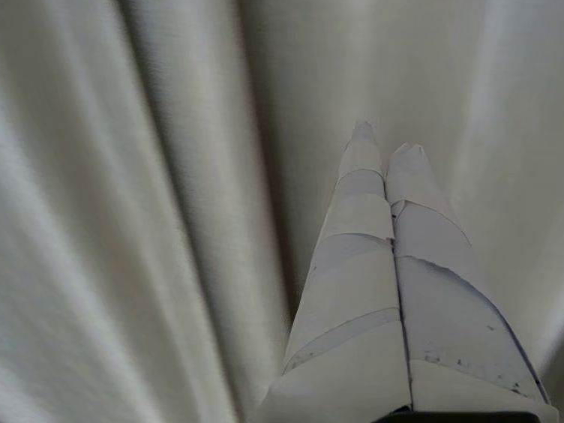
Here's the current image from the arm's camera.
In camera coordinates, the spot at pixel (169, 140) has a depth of 34.6 cm.
